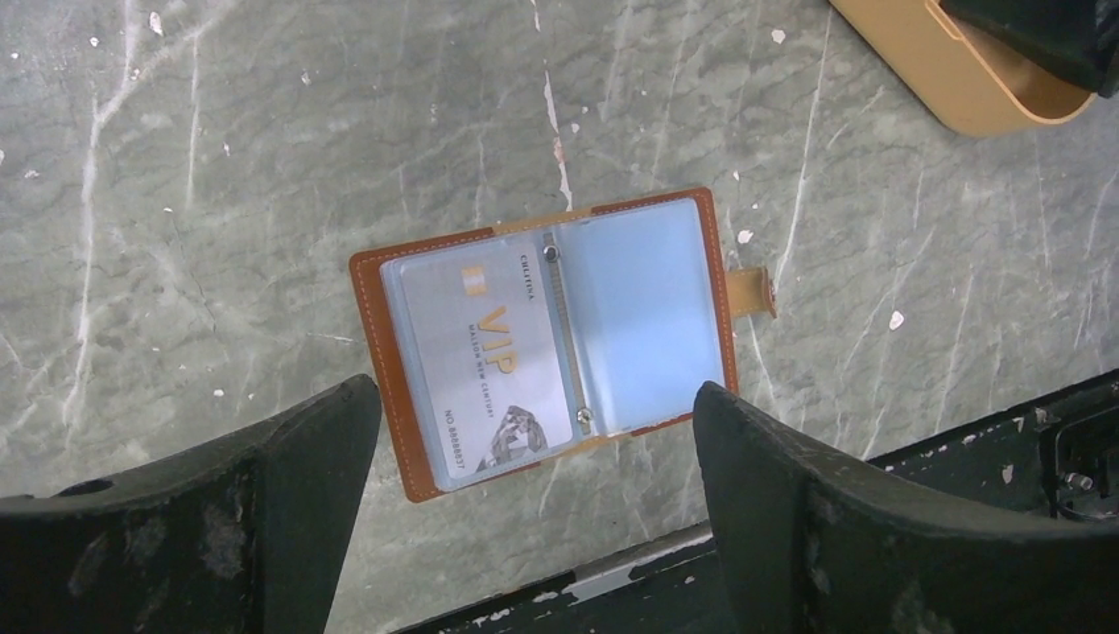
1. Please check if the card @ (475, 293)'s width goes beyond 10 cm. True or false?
False
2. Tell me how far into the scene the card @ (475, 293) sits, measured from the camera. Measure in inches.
9 in
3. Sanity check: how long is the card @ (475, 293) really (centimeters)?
9 cm
